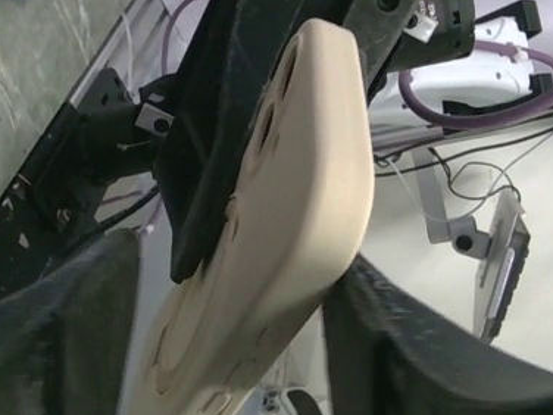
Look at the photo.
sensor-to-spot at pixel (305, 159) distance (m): 0.123
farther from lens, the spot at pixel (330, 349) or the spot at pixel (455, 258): spot at pixel (455, 258)
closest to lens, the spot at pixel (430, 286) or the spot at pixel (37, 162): spot at pixel (37, 162)
